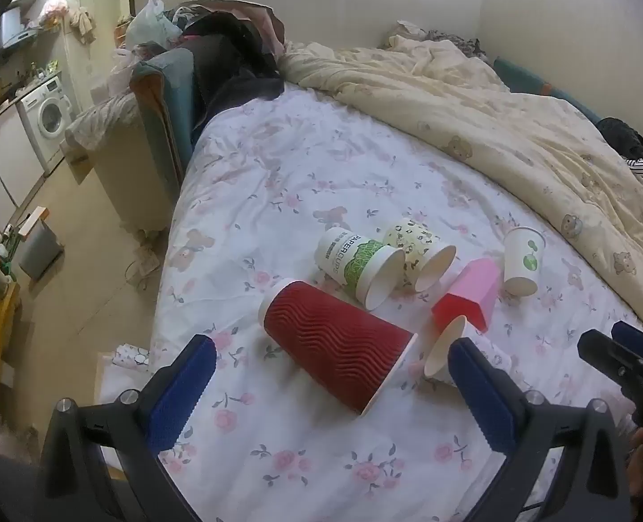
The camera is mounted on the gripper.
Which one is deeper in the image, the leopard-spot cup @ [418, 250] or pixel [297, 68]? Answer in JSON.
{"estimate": "pixel [297, 68]"}

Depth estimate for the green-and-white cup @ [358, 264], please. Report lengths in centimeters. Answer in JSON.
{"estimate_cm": 26.6}

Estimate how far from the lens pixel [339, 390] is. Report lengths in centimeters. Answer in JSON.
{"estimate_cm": 20.0}

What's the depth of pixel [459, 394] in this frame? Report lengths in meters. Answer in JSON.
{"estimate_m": 0.237}

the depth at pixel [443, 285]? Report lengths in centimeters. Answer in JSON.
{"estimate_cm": 32.8}

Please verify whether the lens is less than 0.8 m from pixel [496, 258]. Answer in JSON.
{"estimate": true}

